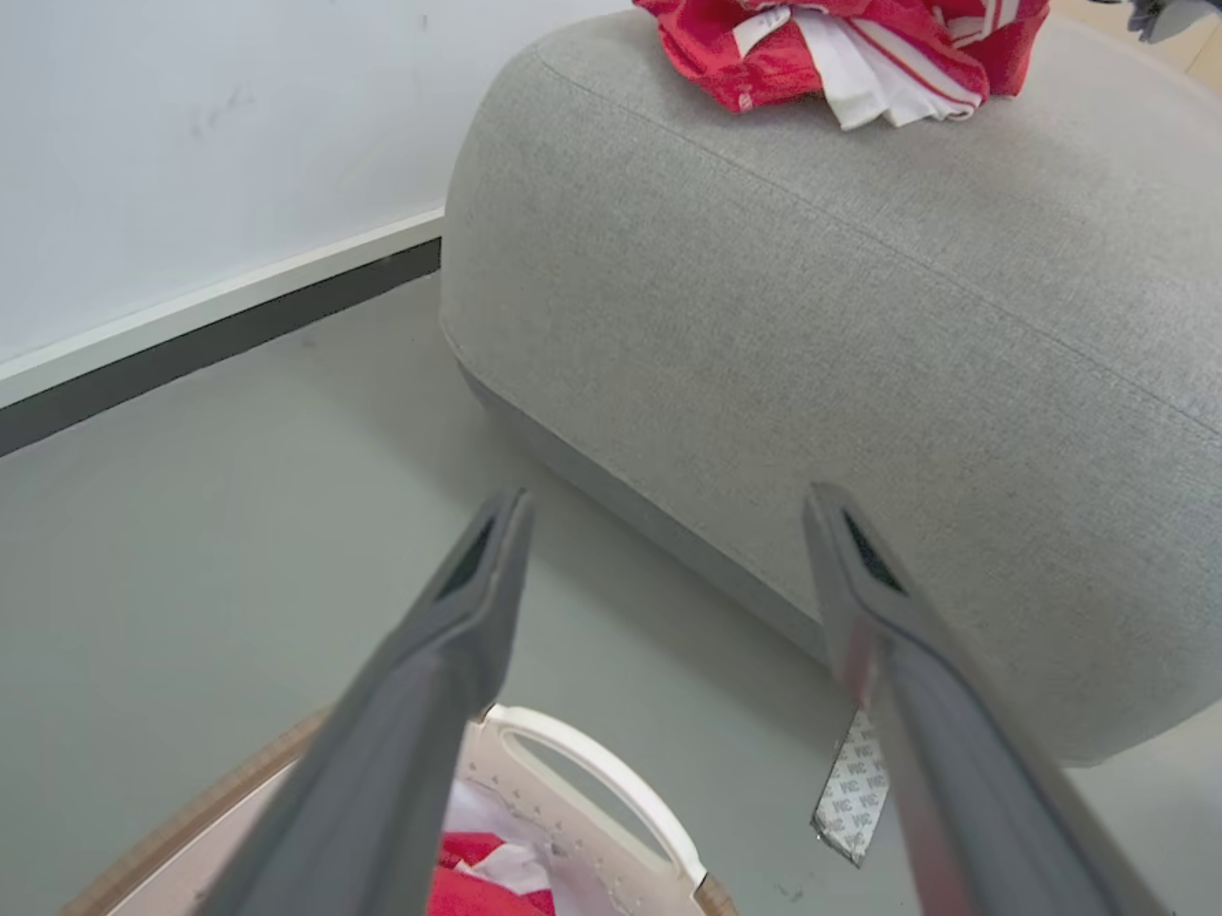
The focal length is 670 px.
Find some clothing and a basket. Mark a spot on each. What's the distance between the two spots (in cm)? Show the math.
Clothing: pixel (862, 14), depth ≈ 34.8 cm
Basket: pixel (558, 810), depth ≈ 30.2 cm
Difference across the image ≈ 42.3 cm
Depth difference = 34.8 − 30.2 = 4.6 cm
Total distance = √(difference across the image² + depth difference²) = √(42.3² + 4.6²) = 42.5 cm
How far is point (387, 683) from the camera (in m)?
0.073
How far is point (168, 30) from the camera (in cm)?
41.8
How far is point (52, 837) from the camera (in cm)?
33.5
